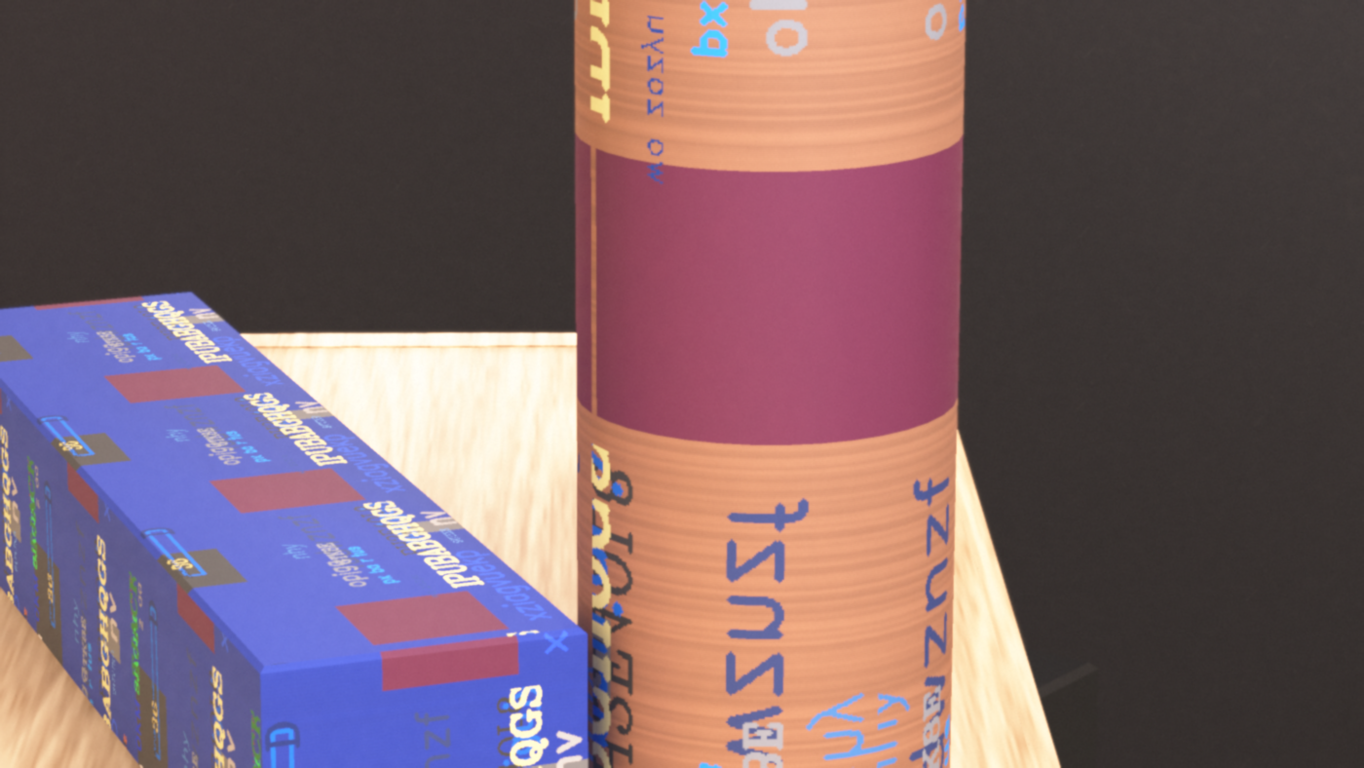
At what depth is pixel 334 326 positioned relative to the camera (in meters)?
4.30

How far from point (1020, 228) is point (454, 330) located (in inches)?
22.94

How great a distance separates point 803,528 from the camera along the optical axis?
22.94 inches

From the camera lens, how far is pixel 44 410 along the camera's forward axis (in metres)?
0.70

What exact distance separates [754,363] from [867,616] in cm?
4.0

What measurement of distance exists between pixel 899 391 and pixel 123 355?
0.626 feet

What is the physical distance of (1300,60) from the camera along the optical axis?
396.0cm

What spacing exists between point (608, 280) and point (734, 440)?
0.091ft

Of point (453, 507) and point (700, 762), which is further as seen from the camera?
point (453, 507)

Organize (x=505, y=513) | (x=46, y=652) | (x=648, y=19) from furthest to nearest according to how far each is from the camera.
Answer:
(x=505, y=513) > (x=46, y=652) > (x=648, y=19)

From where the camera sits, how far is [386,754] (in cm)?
58.5

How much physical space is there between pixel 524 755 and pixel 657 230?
75mm

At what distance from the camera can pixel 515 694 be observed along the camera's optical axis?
59.0 centimetres

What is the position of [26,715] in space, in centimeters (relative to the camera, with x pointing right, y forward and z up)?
(-10.1, 66.9, -5.1)

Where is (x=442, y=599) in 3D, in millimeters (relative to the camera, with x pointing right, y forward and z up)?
(-33, 603, -30)

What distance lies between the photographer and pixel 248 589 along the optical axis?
1.994 ft

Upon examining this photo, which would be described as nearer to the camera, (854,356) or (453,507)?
(854,356)

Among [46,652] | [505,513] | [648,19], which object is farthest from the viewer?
[505,513]

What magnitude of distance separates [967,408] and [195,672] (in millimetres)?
3545

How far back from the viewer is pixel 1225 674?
13.553 feet

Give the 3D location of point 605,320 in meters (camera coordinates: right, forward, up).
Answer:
(-0.010, 0.587, 0.009)

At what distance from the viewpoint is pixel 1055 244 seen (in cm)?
407.0
